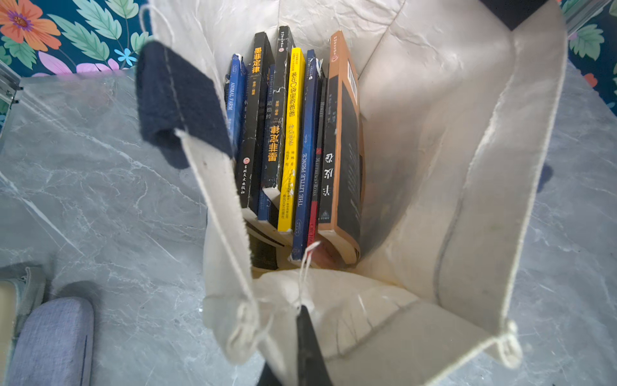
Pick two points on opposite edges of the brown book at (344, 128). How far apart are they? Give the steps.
Real size ≈ 20.4 cm
Opposite edges: (338, 251), (349, 50)
Size in pixels = √((349 − 338)² + (251 − 50)²) = 201 px
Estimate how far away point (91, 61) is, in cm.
40.1
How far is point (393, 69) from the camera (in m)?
0.246
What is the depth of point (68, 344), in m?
0.230
